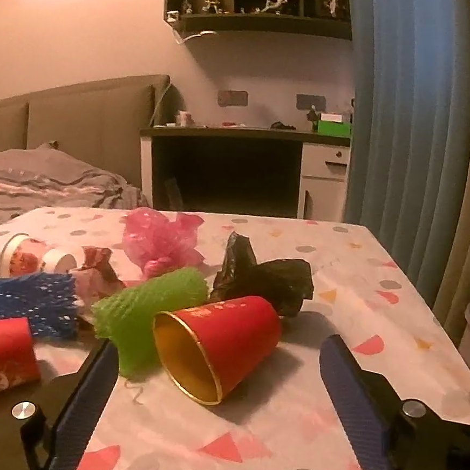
> To slide the pink plastic bag at (157, 244) away from the centre of the photo, which side of it should I push, right or left?
right
> Should the operator aim the camera further left or right to push the pink plastic bag at (157, 244) out of the frame sooner?
right
